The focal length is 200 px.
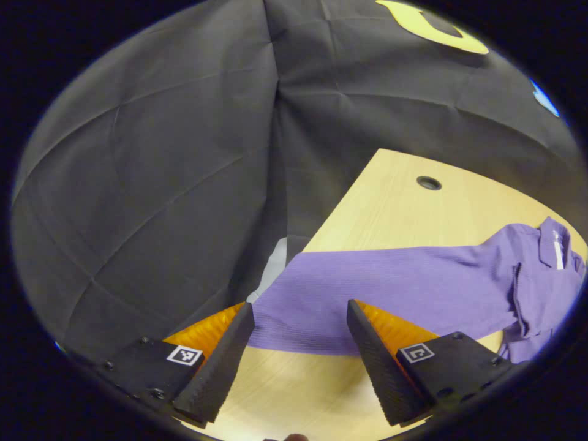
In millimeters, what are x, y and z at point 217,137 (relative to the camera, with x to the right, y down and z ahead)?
(-253, -310, 558)

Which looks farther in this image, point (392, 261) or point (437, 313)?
point (392, 261)

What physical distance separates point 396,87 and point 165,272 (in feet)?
3.220

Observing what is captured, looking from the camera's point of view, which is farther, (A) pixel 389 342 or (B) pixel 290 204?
(B) pixel 290 204

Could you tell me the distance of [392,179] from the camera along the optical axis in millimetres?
395

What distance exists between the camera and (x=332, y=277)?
8.35 inches

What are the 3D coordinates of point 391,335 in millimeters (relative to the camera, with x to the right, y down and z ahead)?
(54, 73, 82)

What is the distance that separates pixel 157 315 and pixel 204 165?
637mm

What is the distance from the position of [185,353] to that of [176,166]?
1.873 ft

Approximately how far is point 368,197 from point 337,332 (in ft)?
0.913

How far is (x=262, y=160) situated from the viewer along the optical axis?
0.757m

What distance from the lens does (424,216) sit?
0.290 meters

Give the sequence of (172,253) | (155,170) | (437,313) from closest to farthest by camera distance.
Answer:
(437,313)
(155,170)
(172,253)

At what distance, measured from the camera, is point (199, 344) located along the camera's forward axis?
7.5 cm

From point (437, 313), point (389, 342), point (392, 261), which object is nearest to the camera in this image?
point (389, 342)

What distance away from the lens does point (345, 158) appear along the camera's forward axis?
0.673 meters

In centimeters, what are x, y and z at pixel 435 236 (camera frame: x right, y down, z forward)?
(22.5, 2.7, 25.1)

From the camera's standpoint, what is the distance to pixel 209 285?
71.5 centimetres

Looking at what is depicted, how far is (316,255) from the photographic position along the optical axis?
0.795ft

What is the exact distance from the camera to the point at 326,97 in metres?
0.552

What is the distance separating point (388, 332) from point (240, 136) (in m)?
0.727

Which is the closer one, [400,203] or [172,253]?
[400,203]

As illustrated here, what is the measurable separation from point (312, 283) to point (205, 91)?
0.656 meters
